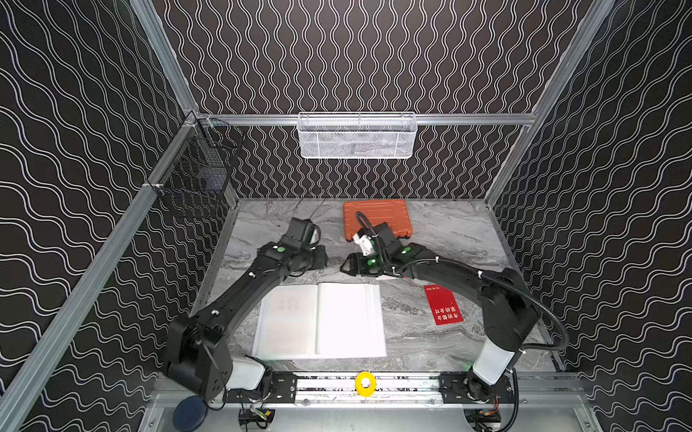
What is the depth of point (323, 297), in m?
0.93
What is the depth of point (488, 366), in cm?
60.9
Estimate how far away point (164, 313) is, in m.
0.81
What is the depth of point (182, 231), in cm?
90.6
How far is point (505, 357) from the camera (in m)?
0.54
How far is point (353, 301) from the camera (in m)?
0.92
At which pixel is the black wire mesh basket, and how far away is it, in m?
(203, 163), 1.051 m
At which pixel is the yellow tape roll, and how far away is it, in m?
(365, 391), 0.747 m
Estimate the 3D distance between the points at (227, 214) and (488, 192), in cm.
121.1
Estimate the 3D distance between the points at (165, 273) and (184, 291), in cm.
12.5
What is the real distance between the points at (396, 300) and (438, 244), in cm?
29.5
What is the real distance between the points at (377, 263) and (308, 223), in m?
0.23
